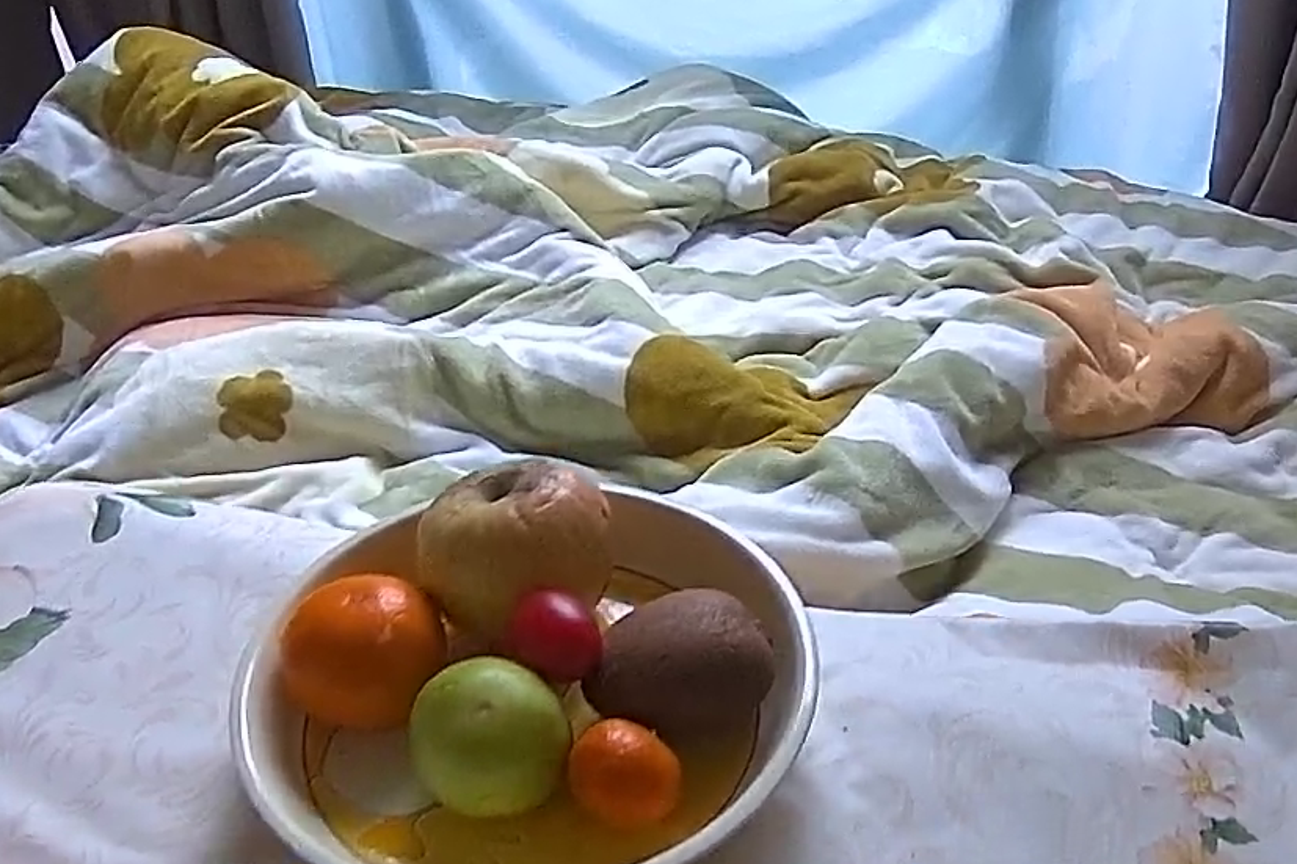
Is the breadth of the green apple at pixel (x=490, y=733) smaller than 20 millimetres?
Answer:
nope
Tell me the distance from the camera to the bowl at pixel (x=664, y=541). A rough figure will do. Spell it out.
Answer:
four hundred fifty millimetres
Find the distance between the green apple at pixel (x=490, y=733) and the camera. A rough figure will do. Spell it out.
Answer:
three hundred fifty-one millimetres
